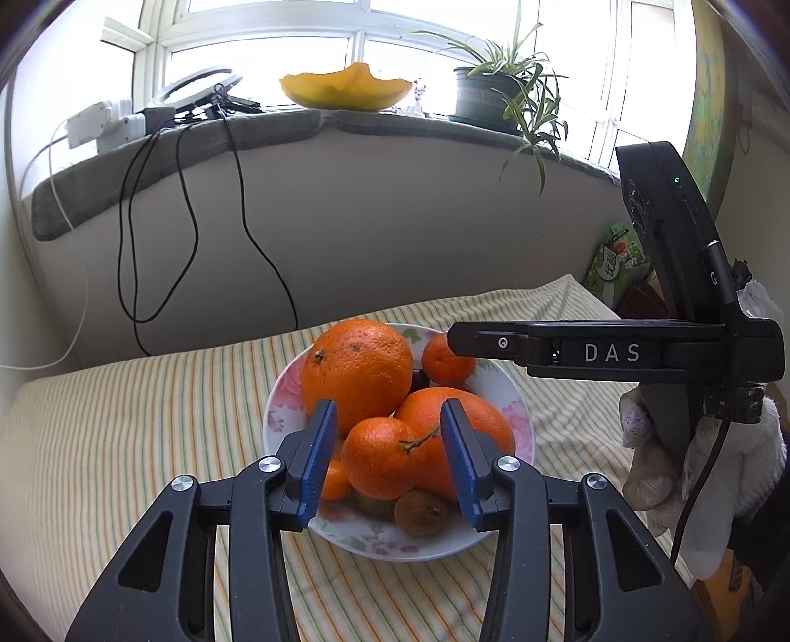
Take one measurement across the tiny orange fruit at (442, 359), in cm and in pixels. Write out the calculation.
True size ≈ 3.8 cm
Edges: (425, 345), (465, 380)
Size in pixels = √((465 - 425)² + (380 - 345)²) = 53 px
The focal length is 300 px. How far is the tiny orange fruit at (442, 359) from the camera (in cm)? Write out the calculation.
Distance = focal length · true size / size in pixels = 300 · 3.8 / 53 = 21.5 cm
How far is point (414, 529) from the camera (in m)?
0.13
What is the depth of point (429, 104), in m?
0.88
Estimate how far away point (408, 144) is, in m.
0.34
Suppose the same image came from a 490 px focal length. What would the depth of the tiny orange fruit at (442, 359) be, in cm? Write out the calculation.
Distance = focal length · true size / size in pixels = 490 · 3.8 / 53 = 35.1 cm
